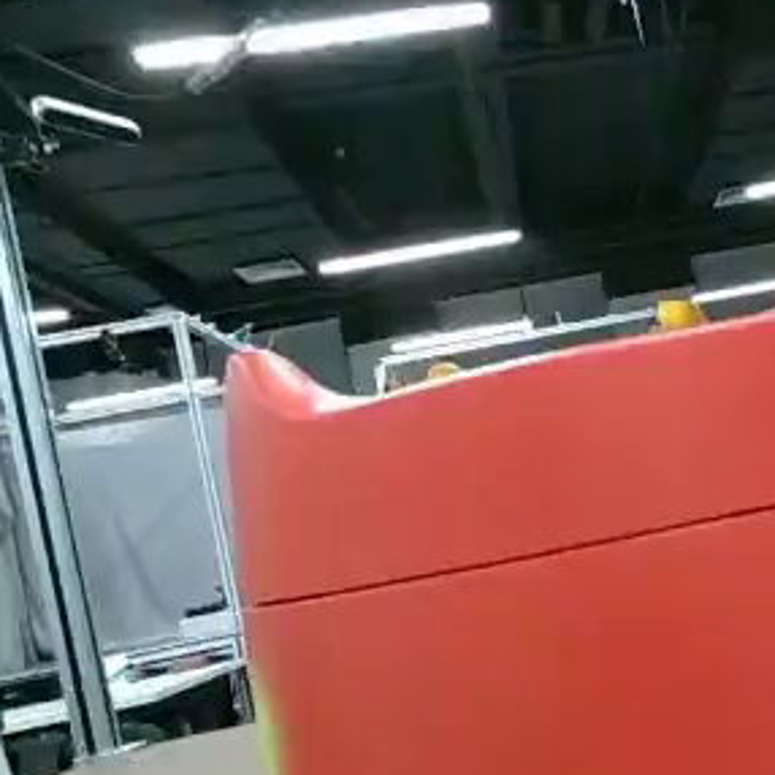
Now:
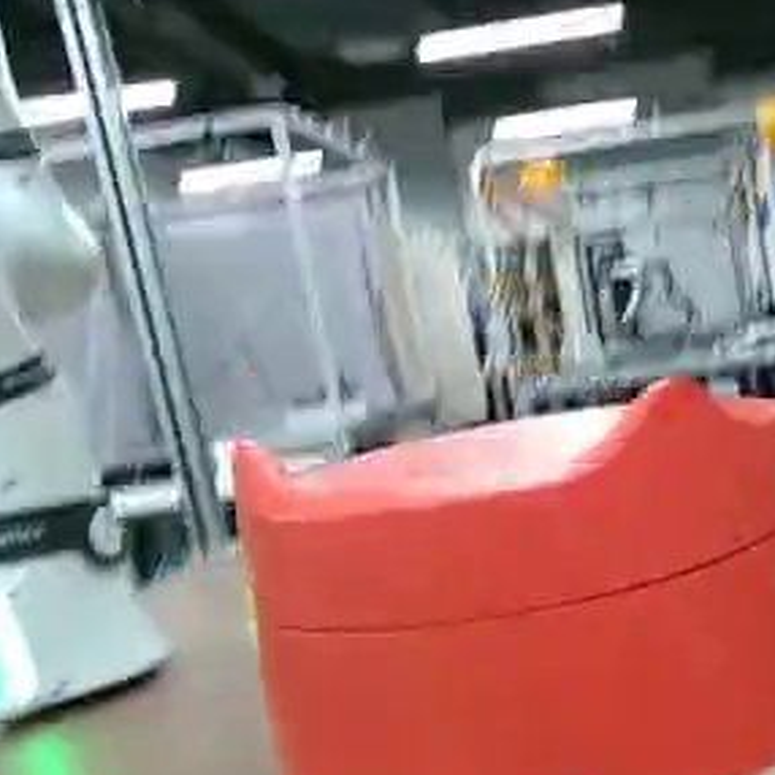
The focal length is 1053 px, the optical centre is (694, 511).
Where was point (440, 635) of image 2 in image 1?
[595, 564]
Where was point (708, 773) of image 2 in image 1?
out of view
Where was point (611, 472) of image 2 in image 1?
out of view
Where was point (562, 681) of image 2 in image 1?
out of view
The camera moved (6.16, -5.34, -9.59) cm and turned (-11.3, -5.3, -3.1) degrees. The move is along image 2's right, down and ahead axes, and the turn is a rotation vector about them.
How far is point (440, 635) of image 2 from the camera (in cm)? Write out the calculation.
Match in image 1: (595, 564)
Lens distortion: small
Without the rotation = (595, 564) rotated by (11.3, 5.3, 3.1) degrees = (695, 352)
Parallax in y = 352 − 635 = -283 px
Pixels from centre = 352 − 511 = -159 px
Depth = (focal length × move down − pixels from centre × move ahead) / parallax = (1053 × (-5.34) − (-159) × (-9.59)) / (-283) = (-5623.02 − 1524.81) / (-283) = -7147.83 / (-283) = 25.3 cm
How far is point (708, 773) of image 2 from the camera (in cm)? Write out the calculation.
Match in image 1: out of view, so can't triangulate
Estimated depth ≈ 27.3 cm
